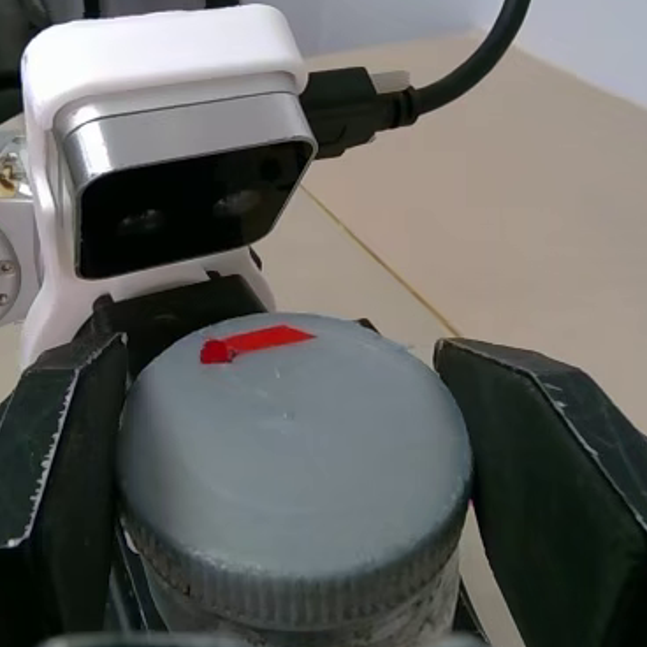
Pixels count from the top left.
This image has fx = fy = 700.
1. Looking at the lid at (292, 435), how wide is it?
~4.4 cm
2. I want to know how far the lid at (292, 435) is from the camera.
~8.9 cm
